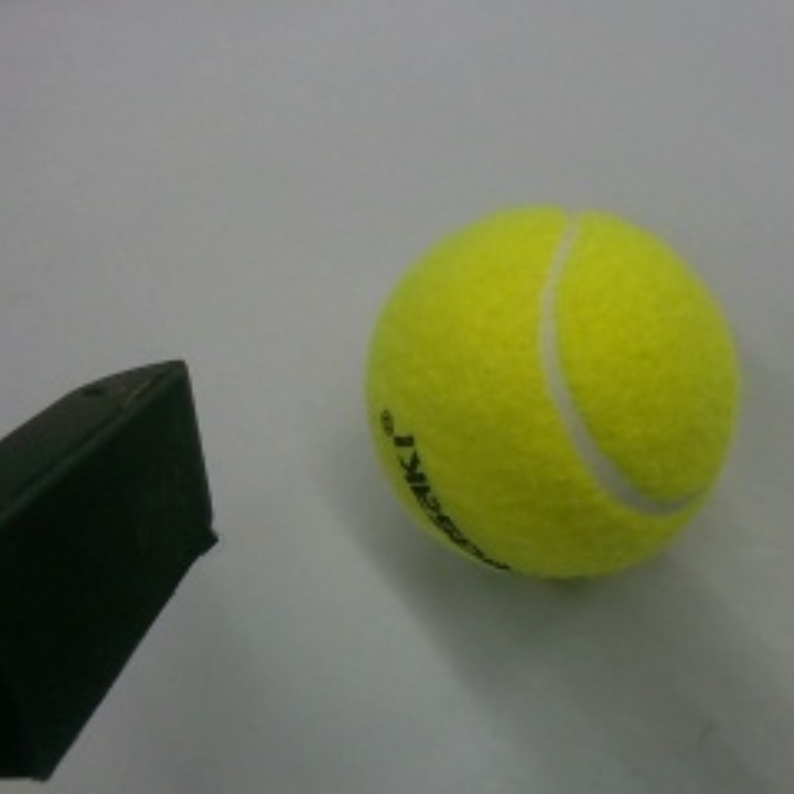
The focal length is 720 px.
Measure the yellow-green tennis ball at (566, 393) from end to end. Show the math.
Actual size ≈ 6.1 cm
Edges: (368, 393), (739, 393)
Size in the image = 739 - 368 = 371 px
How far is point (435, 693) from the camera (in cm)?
14.0
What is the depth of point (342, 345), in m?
0.183
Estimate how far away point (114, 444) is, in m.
0.072
